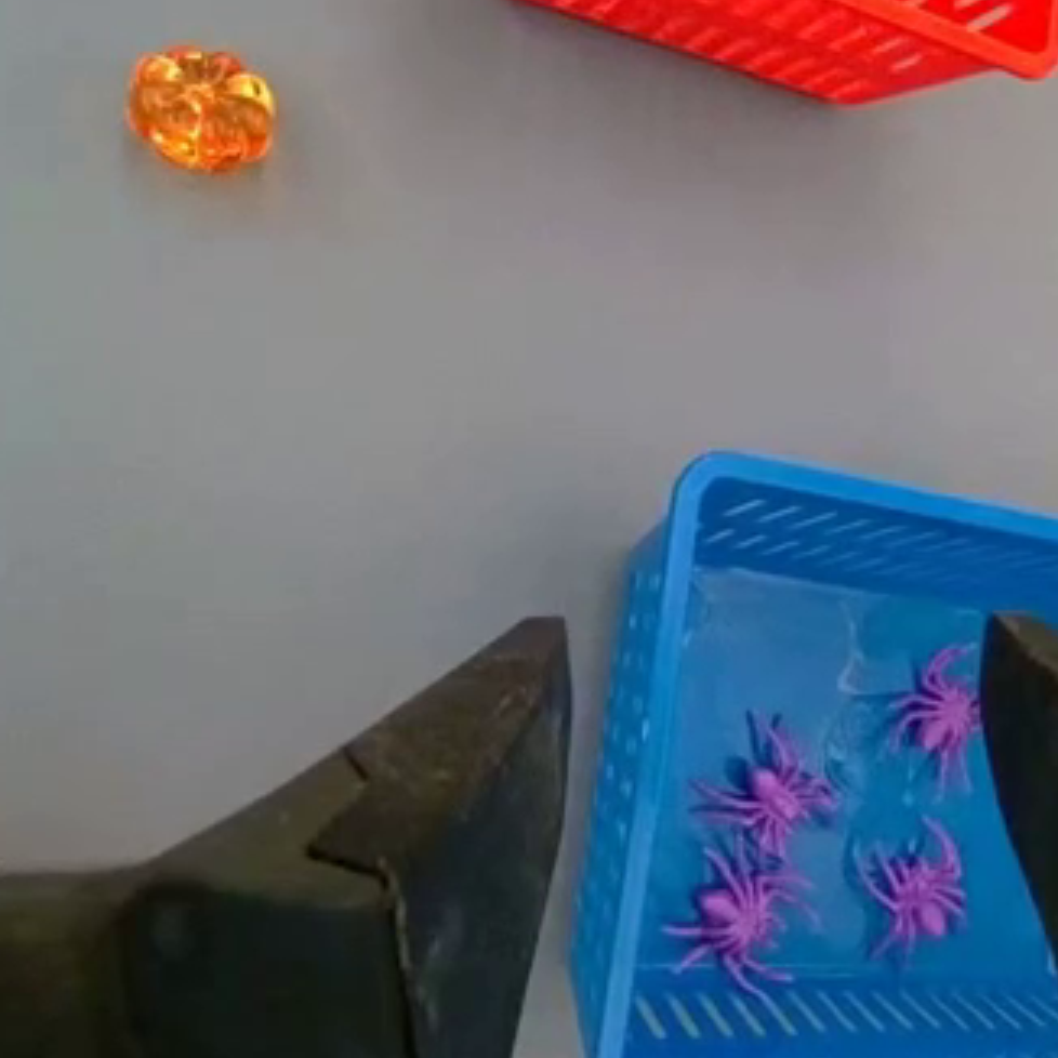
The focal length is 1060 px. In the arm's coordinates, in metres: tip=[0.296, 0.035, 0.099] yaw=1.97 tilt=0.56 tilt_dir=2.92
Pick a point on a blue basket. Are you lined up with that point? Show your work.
Blue basket: at (946, 770)
Where the gripper would land: (536, 643)
Gap right in the image ≈ 0.097 m
Gap up in the image ≈ -0.031 m
Image right, in the arm's axes = (cos(yaw), sin(yaw)) = (cos(1.97), sin(1.97)) = (-0.389, 0.921)
Image up, in the arm's axes = (-sin(yaw), cos(yaw)) = (-0.921, -0.389)
Move = gap right × image right + gap up × image up = 0.097 × (-0.389, 0.921) + (-0.031) × (-0.921, -0.389) = (-0.009, 0.101) m
Goal = tip + move = (0.296, 0.035) + (-0.009, 0.101) = (0.287, 0.136) m
Distance to move = √((-0.009)² + 0.101²) = 0.101 m
Lined up (within 0.02 m)? 0.101 ≥ 0.02, so no
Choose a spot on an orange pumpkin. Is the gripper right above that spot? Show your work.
Orange pumpkin: at (199, 108)
Where the gripper would land: (536, 643)
Gap right in the image ≈ -0.064 m
Gap up in the image ≈ 0.092 m
Image right, in the arm's axes = (cos(yaw), sin(yaw)) = (cos(1.97), sin(1.97)) = (-0.389, 0.921)
Image up, in the arm's axes = (-sin(yaw), cos(yaw)) = (-0.921, -0.389)
Move = gap right × image right + gap up × image up = -0.064 × (-0.389, 0.921) + 0.092 × (-0.921, -0.389) = (-0.060, -0.095) m
Goal = tip + move = (0.296, 0.035) + (-0.060, -0.095) = (0.236, -0.060) m
Distance to move = √((-0.060)² + (-0.095)²) = 0.112 m
Lined up (within 0.02 m)? 0.112 ≥ 0.02, so no
